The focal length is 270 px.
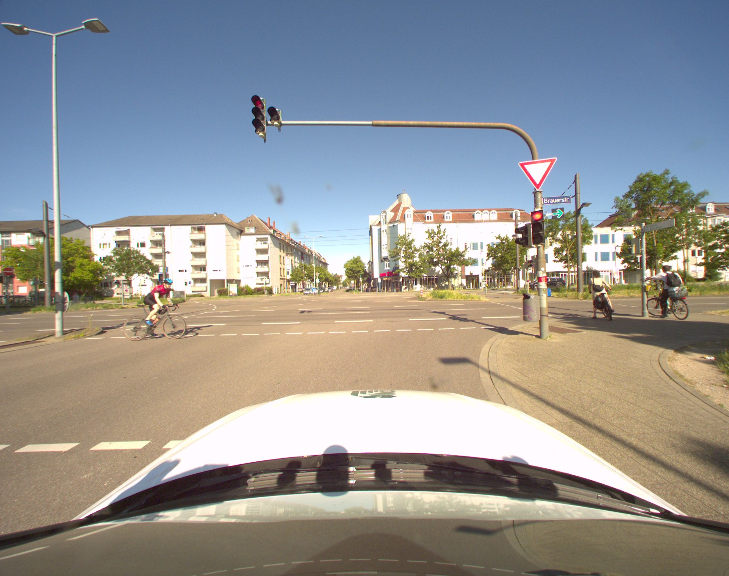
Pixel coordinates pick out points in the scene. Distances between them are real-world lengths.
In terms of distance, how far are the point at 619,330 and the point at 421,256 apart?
3877 cm

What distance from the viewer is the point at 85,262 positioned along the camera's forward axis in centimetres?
5060

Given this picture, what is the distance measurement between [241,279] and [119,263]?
23.4m

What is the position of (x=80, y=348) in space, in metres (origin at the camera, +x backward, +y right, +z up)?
(-7.21, -7.64, -1.61)

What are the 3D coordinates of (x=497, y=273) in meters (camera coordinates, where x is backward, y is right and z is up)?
(-56.49, 26.60, 2.69)

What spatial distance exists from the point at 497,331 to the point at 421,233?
49.4 m

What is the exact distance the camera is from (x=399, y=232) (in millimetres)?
54332

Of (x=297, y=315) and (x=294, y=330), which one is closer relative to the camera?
(x=294, y=330)

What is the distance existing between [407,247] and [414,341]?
3923cm

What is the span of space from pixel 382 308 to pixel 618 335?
11.0 meters

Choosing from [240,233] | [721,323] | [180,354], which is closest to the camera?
[180,354]

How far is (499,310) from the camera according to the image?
1322cm

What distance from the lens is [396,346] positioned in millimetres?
6563

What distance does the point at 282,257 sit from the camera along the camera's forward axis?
72.6 metres

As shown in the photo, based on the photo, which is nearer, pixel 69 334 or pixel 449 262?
pixel 69 334

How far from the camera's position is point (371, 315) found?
12768 mm

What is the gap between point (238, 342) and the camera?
7482 mm

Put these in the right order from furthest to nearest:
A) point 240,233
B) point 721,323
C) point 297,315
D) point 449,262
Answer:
point 240,233
point 449,262
point 297,315
point 721,323

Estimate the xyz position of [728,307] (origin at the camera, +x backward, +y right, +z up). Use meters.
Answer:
(-12.19, 16.02, -0.93)

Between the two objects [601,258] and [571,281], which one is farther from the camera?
[601,258]

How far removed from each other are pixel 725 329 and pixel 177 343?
46.2ft

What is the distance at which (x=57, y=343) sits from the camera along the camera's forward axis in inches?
314

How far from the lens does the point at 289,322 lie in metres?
11.3
